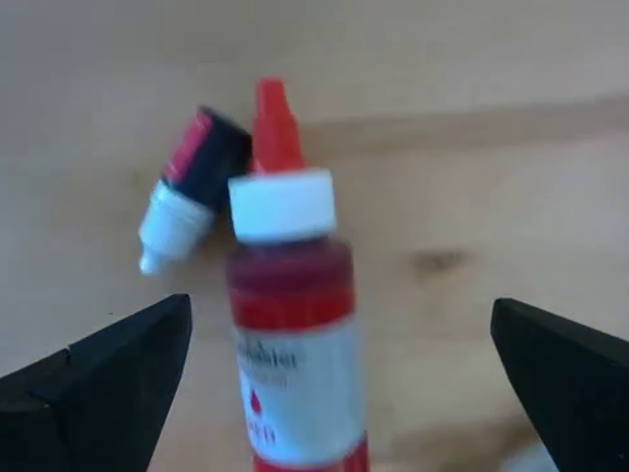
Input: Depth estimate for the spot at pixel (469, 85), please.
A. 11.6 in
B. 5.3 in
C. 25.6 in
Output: B
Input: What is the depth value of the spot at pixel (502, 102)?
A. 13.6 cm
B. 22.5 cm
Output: A
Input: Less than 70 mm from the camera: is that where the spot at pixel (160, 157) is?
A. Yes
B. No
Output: B
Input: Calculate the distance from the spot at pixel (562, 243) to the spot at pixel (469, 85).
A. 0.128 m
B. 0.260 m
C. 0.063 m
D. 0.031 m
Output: C
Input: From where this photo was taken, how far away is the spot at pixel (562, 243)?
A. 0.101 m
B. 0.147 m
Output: B
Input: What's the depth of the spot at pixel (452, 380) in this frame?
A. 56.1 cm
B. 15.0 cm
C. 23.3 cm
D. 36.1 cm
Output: B
